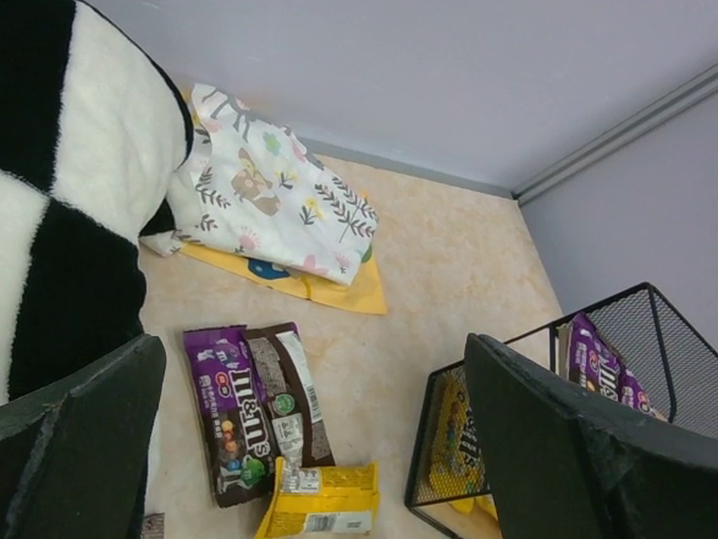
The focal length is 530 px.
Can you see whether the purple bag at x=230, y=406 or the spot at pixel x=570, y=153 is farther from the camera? I'd go with the spot at pixel x=570, y=153.
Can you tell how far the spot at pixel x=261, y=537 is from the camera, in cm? 39.0 centimeters.
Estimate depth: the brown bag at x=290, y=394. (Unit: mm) I'd say 451 millimeters.
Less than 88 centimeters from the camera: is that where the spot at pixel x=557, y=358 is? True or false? True
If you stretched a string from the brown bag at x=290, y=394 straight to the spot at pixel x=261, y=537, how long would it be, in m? Estimated: 0.114 meters.
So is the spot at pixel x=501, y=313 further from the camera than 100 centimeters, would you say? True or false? False
